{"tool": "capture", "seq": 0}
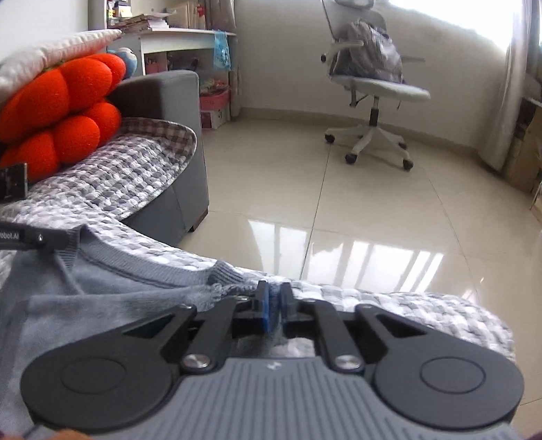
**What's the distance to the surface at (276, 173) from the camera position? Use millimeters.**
approx. 1220 mm

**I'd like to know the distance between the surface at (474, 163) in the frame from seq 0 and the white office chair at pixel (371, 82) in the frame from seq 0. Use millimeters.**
approx. 1199 mm

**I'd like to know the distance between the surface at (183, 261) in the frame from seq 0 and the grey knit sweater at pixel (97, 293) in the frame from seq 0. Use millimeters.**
approx. 86 mm

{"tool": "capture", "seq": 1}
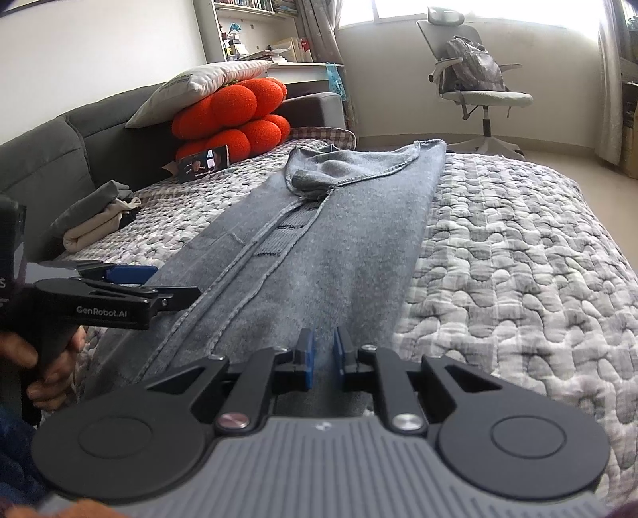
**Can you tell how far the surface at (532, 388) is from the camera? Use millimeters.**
approx. 104 mm

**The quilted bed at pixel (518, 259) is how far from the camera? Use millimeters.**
approx. 181 mm

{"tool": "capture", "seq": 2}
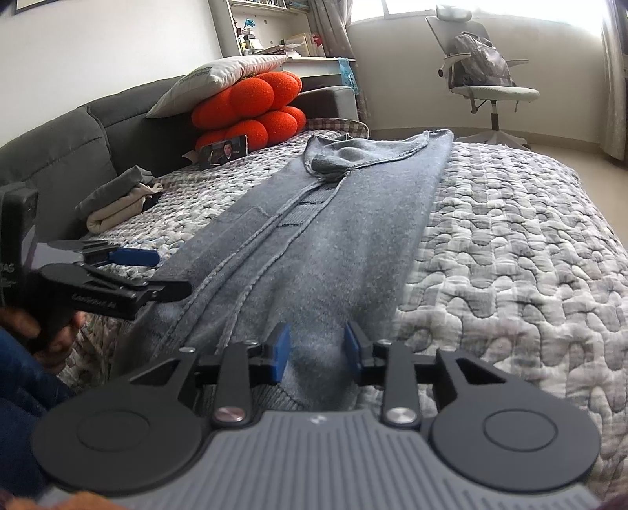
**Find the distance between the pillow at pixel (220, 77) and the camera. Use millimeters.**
approx. 671 mm

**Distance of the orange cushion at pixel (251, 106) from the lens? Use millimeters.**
approx. 735 mm

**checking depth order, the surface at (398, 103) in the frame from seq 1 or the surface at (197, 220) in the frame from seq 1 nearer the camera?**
the surface at (197, 220) in the frame from seq 1

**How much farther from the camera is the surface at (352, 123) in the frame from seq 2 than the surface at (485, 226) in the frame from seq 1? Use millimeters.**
657 mm

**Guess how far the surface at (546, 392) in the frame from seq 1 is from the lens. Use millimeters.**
approx. 99 mm

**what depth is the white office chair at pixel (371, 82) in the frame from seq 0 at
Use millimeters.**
approx. 1073 mm

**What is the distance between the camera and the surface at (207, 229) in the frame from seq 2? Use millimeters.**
approx. 306 mm

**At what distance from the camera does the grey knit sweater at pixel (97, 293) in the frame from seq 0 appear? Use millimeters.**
approx. 160 mm

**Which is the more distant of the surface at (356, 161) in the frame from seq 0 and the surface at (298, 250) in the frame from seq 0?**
the surface at (356, 161) in the frame from seq 0

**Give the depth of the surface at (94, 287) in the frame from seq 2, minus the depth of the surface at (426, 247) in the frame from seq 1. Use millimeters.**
-64 mm

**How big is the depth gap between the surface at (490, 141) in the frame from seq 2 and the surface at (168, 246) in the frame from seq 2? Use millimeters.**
approx. 1163 mm

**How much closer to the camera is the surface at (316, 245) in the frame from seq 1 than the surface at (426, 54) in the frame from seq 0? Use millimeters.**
1111 mm

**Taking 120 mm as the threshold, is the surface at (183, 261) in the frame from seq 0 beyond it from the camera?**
yep

